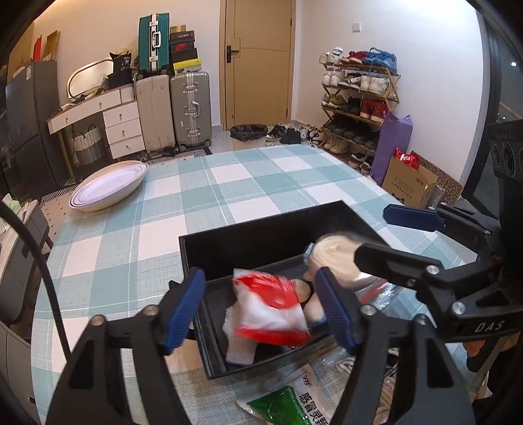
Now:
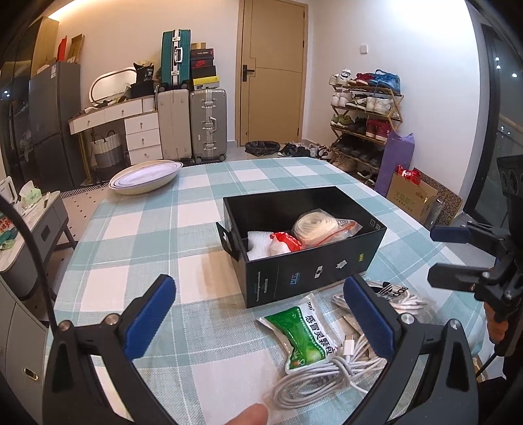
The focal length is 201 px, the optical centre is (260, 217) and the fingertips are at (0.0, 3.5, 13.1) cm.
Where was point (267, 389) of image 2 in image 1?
out of view
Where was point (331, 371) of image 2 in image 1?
out of view
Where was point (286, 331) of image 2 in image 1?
[274, 419]
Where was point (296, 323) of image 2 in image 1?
[288, 406]
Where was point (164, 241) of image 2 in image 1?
[123, 282]
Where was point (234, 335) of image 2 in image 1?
[212, 417]
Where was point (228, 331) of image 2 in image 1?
[205, 413]
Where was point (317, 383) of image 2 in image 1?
out of view
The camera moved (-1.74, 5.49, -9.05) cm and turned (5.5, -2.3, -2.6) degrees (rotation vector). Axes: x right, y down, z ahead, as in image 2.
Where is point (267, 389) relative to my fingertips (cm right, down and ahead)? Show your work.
Match in image 1: out of view, so can't triangulate
Depth by eye ≈ 12.8 cm
Right of the camera ≈ 0.7 cm
Down from the camera ≈ 15.0 cm
Offset = (right, down, depth) - fingertips = (0.7, 15.0, 12.8) - (0.0, 3.5, 13.1) = (0.7, 11.5, -0.3) cm
Between the fingers? no
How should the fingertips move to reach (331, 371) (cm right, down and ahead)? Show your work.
Match in image 1: out of view, so can't triangulate
Depth by eye ≈ 11.8 cm
Right of the camera ≈ 5.6 cm
Down from the camera ≈ 12.3 cm
Offset = (right, down, depth) - fingertips = (5.6, 12.3, 11.8) - (0.0, 3.5, 13.1) = (5.6, 8.8, -1.3) cm
Between the fingers? no
